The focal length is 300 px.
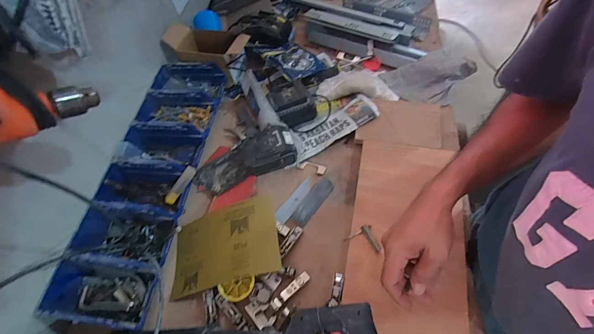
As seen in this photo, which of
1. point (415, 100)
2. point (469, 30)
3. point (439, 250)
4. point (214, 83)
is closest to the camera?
point (439, 250)

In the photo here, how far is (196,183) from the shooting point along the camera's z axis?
2.160 feet

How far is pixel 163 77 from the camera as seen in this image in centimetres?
75.3

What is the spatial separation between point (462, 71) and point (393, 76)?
0.488 ft

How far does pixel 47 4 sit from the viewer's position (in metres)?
0.35

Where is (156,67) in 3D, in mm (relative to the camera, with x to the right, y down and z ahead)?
(-348, -248, 735)

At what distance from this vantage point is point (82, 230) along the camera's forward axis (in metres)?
0.56

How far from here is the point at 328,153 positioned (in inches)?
25.89

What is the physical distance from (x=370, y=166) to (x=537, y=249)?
335 millimetres

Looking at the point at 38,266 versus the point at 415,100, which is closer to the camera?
the point at 38,266

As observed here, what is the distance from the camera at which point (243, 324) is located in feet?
1.63

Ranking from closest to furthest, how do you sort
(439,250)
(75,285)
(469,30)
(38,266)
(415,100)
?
(439,250) < (38,266) < (75,285) < (415,100) < (469,30)

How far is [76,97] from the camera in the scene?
1.330ft

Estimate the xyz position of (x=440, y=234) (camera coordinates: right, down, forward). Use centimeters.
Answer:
(17.6, 8.3, 36.6)

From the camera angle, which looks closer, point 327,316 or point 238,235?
point 327,316

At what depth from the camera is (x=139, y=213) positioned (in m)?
0.56

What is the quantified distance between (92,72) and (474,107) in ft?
5.38

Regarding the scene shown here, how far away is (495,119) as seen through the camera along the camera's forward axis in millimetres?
403

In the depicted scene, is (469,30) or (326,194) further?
(469,30)

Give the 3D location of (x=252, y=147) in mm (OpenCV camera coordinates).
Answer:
(-94, -41, 625)

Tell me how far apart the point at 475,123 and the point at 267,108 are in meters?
1.30

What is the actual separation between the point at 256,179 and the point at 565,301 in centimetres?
50.6

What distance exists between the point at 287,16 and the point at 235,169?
504mm
